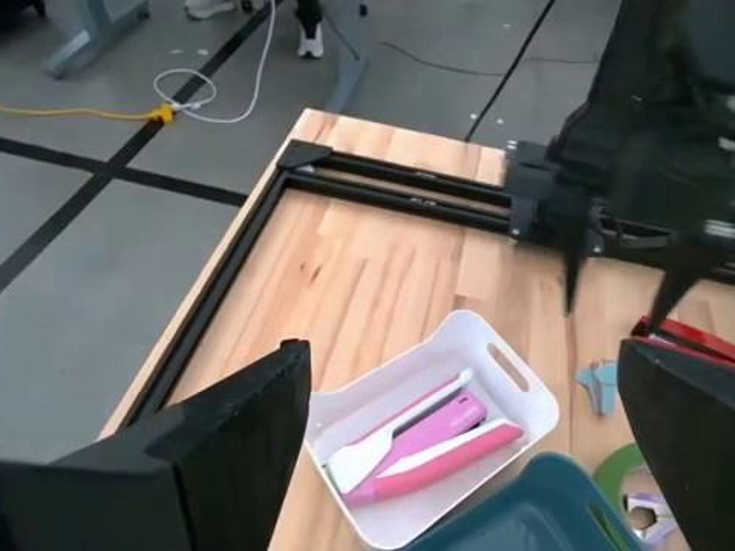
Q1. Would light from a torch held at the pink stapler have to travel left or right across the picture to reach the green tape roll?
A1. right

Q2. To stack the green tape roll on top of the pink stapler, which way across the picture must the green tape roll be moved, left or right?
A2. left

